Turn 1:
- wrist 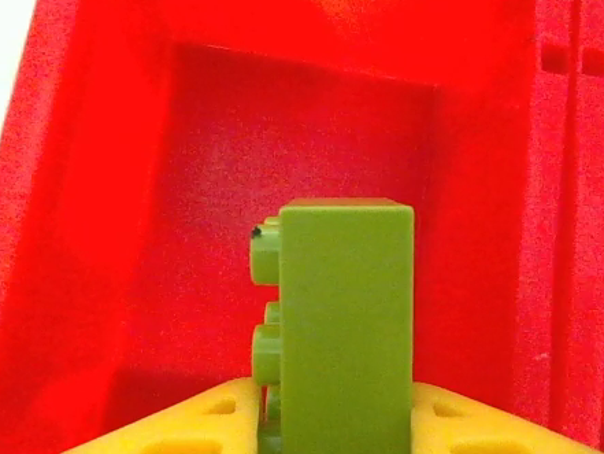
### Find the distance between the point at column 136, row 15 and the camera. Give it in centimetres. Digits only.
15

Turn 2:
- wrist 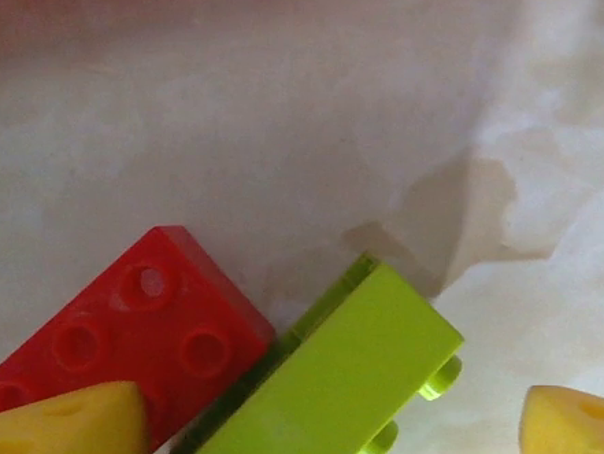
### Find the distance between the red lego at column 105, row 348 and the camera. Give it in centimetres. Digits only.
10

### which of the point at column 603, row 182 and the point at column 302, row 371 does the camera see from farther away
point at column 603, row 182

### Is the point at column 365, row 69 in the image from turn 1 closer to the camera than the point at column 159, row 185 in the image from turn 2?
Nope.

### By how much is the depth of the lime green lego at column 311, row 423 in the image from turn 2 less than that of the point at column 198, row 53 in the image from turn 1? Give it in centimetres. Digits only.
11

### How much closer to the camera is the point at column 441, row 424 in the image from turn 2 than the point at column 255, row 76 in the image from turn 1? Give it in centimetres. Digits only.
8

